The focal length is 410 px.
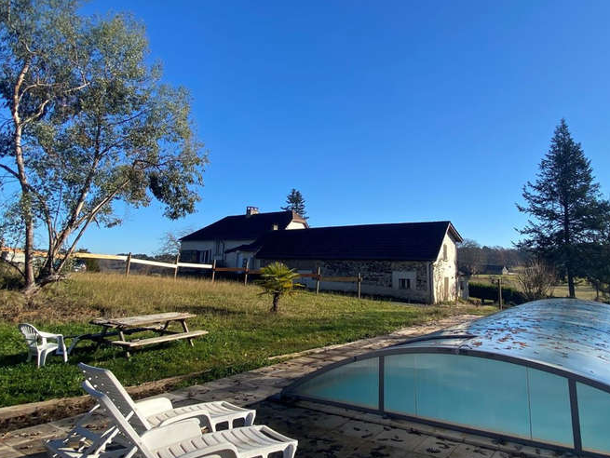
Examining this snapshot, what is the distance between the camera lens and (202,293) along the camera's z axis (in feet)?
53.8

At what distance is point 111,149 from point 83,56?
3038 millimetres

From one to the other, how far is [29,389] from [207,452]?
4941 millimetres

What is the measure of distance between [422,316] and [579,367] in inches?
471

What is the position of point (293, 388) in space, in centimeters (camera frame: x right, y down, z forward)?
(-6, 207, 567)

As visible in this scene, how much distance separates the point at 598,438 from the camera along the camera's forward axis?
3532 mm

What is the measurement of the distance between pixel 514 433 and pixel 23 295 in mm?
13658

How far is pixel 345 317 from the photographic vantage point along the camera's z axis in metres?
14.1

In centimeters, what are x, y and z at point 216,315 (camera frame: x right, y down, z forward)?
(-241, 251, 1317)

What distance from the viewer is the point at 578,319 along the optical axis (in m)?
7.10

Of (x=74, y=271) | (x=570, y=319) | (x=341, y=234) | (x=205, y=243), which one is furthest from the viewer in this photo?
(x=205, y=243)

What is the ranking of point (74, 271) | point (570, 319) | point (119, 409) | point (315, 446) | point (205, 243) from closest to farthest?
point (119, 409)
point (315, 446)
point (570, 319)
point (74, 271)
point (205, 243)

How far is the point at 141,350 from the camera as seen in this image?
30.6ft

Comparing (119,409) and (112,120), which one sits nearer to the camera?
(119,409)

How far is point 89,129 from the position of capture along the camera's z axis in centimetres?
1468

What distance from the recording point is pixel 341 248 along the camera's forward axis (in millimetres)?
27445

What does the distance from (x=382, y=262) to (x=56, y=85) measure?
56.5 ft

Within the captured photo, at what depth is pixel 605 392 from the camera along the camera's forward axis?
3448 mm

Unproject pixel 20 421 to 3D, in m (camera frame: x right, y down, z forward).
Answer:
(-3.15, 2.19, 5.66)

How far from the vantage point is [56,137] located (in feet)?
46.5

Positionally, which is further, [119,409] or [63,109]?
[63,109]

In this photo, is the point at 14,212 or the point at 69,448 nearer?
the point at 69,448

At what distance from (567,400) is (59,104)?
1618 cm
